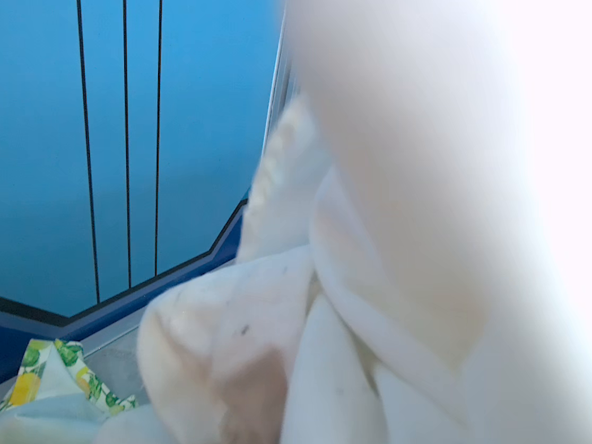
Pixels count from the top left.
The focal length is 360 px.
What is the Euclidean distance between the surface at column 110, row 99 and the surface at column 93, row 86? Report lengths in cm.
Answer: 2 centimetres
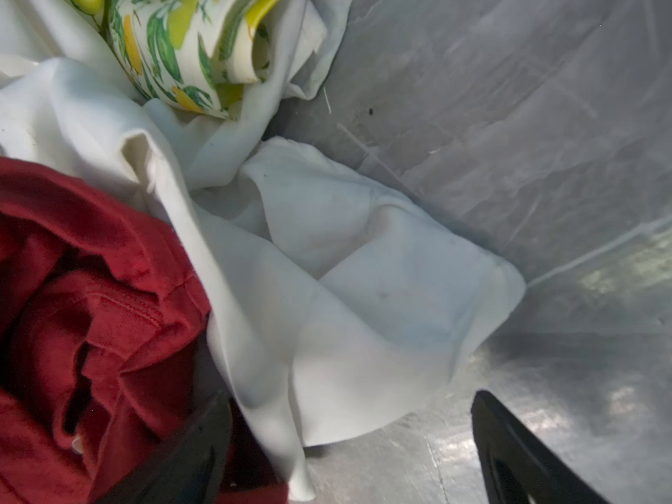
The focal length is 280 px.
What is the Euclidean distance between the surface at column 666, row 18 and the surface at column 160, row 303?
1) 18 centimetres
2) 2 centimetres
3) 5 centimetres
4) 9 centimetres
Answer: 1
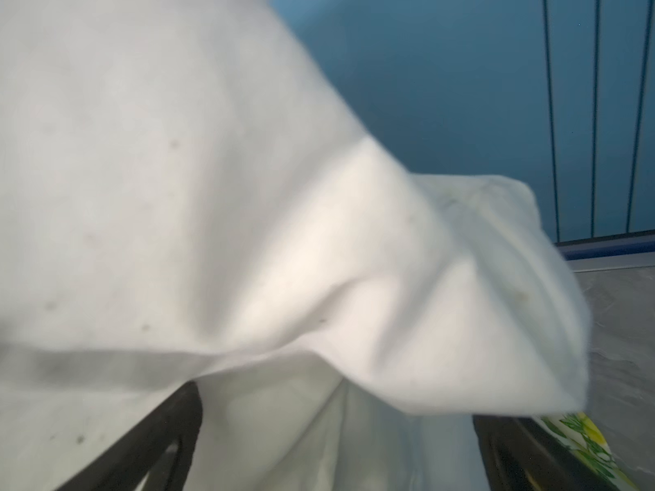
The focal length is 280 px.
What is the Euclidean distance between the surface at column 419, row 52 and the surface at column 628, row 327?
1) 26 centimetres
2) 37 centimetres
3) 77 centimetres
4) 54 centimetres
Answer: 2
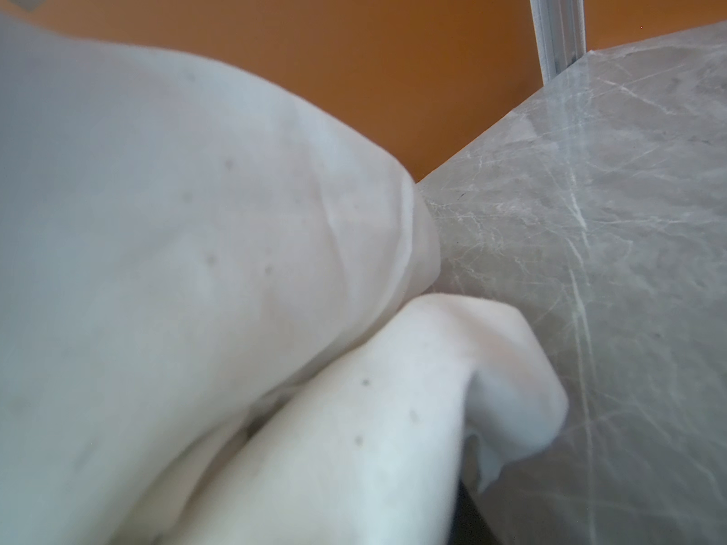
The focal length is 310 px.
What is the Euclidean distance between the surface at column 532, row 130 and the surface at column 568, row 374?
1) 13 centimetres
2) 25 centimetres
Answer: 2
